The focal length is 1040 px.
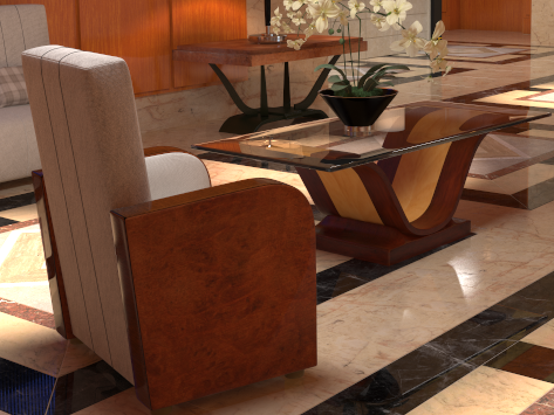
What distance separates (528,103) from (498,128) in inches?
161

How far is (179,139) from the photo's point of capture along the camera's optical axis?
273 inches

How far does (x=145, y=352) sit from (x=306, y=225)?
0.56 metres

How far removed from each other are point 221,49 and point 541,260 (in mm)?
3245

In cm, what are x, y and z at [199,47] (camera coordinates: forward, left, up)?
(689, 52, 107)

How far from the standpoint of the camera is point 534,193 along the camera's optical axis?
5.22m

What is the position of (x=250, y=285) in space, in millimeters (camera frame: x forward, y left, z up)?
(2876, 71, -211)

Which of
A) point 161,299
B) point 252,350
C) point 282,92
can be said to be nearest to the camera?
point 161,299

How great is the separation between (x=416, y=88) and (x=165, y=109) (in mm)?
2808

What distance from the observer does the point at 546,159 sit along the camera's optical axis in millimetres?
6046

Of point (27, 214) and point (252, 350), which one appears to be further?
point (27, 214)

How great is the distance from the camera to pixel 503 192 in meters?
5.27

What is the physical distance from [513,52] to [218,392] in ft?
33.6

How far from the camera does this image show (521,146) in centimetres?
644

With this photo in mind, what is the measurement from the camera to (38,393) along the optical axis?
305 cm

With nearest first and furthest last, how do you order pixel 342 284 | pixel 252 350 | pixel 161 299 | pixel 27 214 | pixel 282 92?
pixel 161 299
pixel 252 350
pixel 342 284
pixel 27 214
pixel 282 92

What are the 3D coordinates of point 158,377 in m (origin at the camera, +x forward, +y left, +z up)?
(2.79, 0.30, -0.44)

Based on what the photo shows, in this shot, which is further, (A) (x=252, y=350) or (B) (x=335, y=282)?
(B) (x=335, y=282)

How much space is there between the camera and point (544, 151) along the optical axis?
20.6 ft

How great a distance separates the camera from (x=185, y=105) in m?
7.49

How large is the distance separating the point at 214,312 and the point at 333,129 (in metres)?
1.66

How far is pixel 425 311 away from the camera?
3592mm

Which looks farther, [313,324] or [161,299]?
[313,324]
